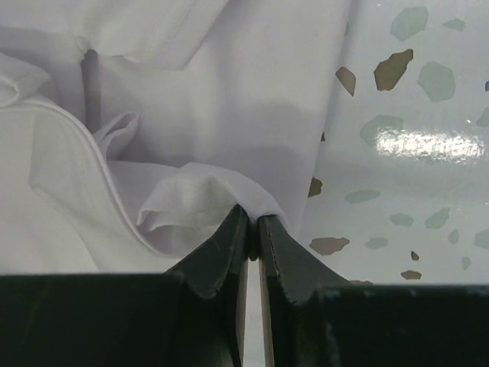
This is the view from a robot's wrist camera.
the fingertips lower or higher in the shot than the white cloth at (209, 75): lower
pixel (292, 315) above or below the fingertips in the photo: below
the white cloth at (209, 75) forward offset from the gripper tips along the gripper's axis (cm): 5.7
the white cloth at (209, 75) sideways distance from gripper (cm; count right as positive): -2.0
